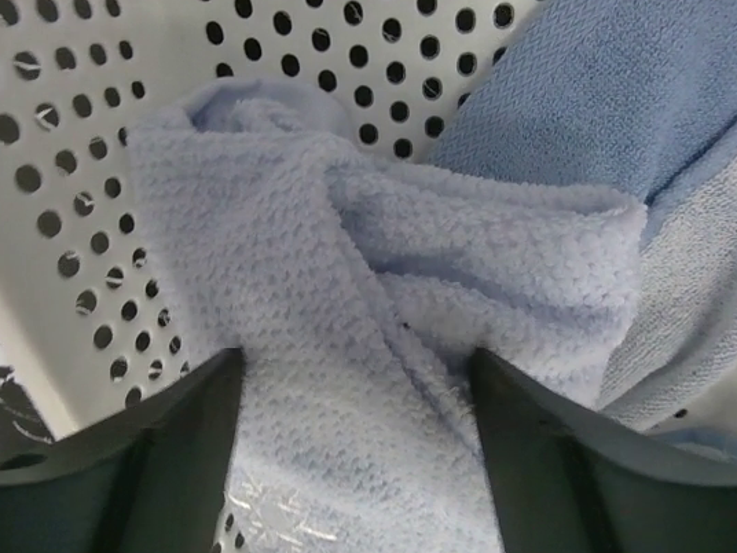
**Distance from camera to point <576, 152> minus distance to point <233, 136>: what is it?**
Point <576, 152> is 25 mm farther back.

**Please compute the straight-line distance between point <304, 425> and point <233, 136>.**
The distance is about 79 mm.

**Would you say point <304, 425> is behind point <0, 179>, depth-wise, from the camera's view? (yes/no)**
Yes.

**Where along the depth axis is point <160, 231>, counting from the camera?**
146 mm from the camera.

